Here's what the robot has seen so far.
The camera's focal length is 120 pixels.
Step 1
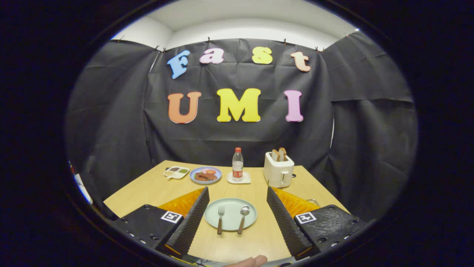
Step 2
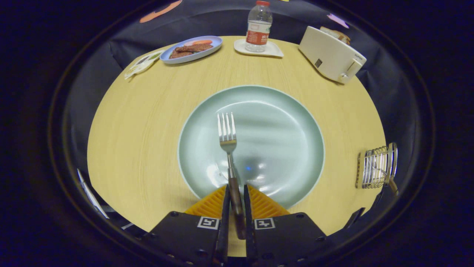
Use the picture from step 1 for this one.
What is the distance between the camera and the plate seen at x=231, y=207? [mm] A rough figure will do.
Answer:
418mm.
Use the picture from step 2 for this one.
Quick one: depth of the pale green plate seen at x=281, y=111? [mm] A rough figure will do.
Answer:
188mm.
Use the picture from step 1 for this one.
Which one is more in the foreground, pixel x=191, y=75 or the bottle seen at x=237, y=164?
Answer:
The bottle seen at x=237, y=164.
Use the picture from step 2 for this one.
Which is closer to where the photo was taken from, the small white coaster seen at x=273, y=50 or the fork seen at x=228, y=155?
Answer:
The fork.
